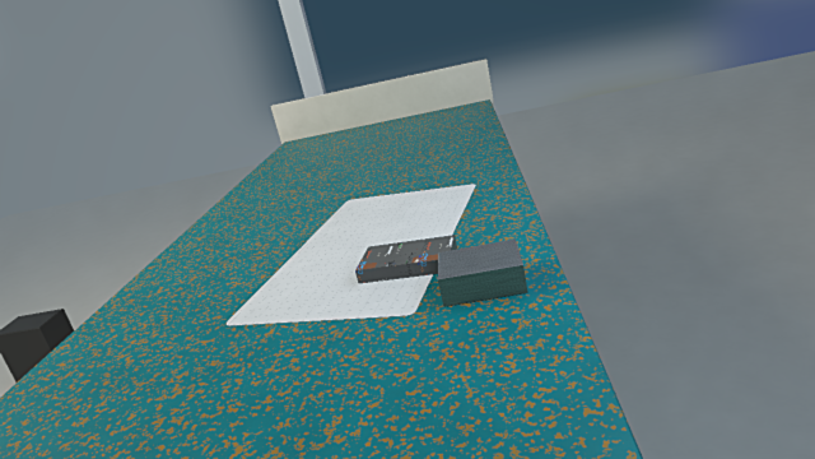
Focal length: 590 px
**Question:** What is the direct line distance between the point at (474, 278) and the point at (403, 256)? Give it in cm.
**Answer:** 16

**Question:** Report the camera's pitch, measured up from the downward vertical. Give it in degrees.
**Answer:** 70

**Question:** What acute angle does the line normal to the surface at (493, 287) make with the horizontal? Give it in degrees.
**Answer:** 0

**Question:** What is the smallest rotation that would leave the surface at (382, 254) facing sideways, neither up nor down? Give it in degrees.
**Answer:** 90

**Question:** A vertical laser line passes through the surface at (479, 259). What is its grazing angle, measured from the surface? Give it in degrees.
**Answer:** 90

